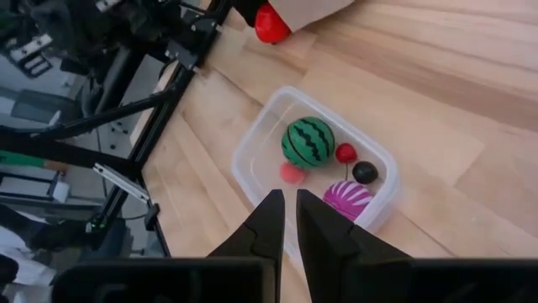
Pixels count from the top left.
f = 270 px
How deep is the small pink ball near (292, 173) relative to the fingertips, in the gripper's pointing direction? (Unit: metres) 0.213 m.
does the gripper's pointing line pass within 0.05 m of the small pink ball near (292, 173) No.
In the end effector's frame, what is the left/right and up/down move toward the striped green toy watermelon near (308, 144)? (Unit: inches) 1.3 in right, 1.5 in down.
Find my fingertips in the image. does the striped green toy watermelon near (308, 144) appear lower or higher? Higher.
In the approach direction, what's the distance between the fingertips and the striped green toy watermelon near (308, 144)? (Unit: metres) 0.182 m.
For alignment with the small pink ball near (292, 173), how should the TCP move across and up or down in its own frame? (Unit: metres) 0.018 m right, 0.087 m down.
